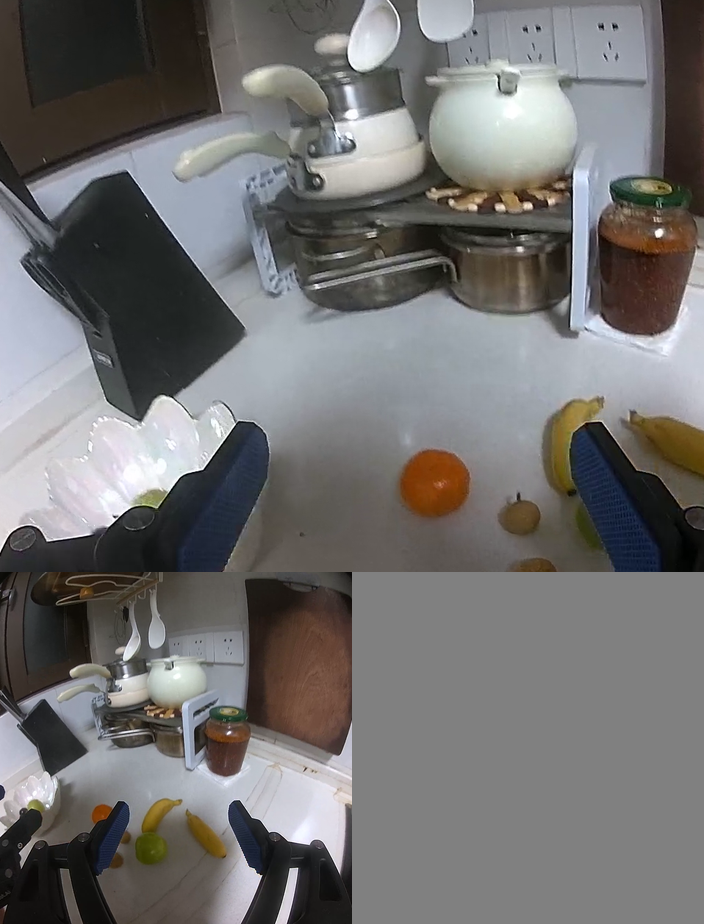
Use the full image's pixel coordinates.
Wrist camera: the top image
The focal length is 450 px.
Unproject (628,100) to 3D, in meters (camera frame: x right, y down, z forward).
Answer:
(0.309, -0.221, 0.418)

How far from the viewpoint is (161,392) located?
437 millimetres

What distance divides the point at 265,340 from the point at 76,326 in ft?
0.77

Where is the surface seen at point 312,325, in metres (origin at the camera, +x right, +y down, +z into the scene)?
(-0.048, 0.047, 0.534)

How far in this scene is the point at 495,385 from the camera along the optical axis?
377 mm

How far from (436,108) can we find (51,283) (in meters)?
0.41

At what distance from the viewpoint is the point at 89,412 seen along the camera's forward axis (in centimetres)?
45.2

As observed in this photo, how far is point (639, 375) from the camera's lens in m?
0.34

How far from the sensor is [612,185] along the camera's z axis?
1.195 feet

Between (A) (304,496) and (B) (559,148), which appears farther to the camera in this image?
(B) (559,148)

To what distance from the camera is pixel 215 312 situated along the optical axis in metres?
0.49

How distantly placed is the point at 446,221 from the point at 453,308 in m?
0.13

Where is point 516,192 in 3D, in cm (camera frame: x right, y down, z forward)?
(16.2, -9.5, 42.4)

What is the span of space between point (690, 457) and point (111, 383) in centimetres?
52.7

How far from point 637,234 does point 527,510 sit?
0.26 m

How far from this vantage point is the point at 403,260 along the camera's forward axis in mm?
494

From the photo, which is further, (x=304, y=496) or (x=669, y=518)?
(x=304, y=496)

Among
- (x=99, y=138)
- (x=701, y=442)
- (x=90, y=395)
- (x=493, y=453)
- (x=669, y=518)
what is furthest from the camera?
(x=99, y=138)

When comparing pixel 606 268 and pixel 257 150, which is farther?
pixel 257 150

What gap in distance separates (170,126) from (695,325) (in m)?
0.71

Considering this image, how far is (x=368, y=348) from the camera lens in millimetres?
471

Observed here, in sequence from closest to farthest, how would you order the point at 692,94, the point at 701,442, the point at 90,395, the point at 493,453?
the point at 701,442 < the point at 493,453 < the point at 692,94 < the point at 90,395

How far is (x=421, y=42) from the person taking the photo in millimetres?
553
